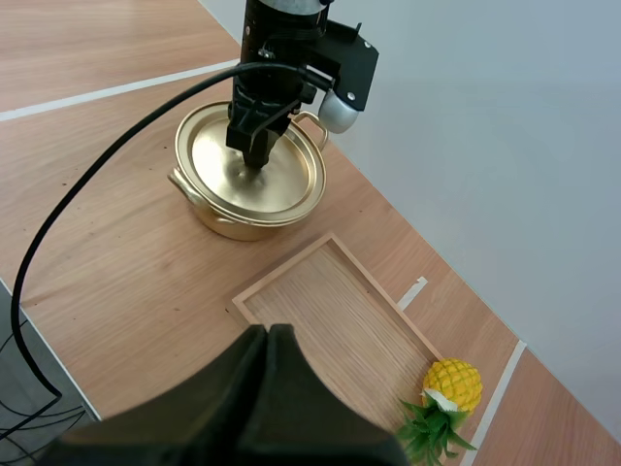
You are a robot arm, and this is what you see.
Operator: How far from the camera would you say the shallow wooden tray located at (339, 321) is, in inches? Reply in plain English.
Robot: The distance between the lens and the shallow wooden tray located at (339, 321) is 16.8 inches.
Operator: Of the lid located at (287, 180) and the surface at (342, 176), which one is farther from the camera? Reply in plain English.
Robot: Comparing the surface at (342, 176) with the lid located at (287, 180), the object at greater depth is the surface at (342, 176).
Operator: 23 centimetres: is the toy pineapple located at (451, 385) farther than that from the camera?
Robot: yes
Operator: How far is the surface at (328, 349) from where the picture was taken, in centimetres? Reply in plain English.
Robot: The range from the camera to the surface at (328, 349) is 40.4 centimetres.
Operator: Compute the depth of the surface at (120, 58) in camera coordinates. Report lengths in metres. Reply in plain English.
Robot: The surface at (120, 58) sits 0.508 metres from the camera.
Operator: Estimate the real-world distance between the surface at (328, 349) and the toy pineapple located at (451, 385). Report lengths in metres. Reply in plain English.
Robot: The vector from the surface at (328, 349) to the toy pineapple located at (451, 385) has a length of 0.129 metres.
